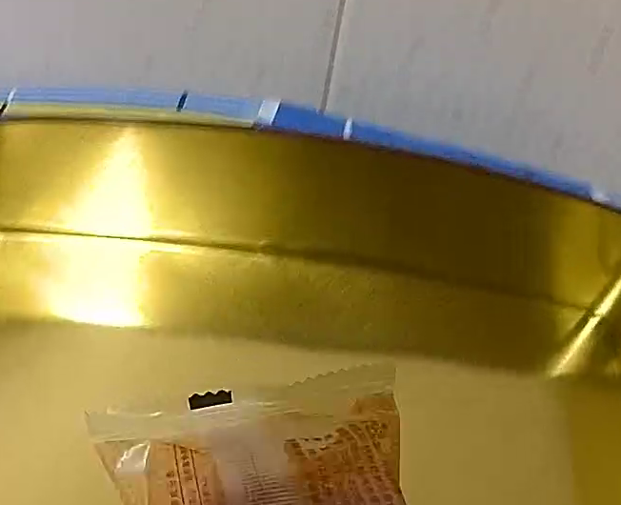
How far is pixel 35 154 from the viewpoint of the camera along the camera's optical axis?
183mm

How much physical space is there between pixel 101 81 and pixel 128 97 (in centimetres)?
5.3

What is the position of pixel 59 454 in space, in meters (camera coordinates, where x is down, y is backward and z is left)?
(0.055, -0.148, 0.072)

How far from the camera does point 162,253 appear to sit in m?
0.206

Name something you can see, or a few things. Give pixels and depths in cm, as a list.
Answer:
- gold box (209, 224): 20.3 cm

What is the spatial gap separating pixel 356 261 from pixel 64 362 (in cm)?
10.6

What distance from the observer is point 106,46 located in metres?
0.306

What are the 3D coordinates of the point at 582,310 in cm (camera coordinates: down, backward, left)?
(1.8, -21.3, -10.7)

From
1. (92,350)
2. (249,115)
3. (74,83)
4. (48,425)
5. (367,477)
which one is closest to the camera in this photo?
(367,477)

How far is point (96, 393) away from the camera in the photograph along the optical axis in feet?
0.537

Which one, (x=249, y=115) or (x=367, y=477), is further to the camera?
(x=249, y=115)

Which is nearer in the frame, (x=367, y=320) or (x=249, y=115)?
(x=367, y=320)

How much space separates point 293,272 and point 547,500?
4.50 inches

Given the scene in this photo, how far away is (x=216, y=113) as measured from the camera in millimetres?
276

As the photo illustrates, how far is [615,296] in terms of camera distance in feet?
0.663

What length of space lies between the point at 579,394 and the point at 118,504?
6.14 inches

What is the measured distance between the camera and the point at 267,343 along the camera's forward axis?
18.4cm

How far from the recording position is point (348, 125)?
11.67 inches
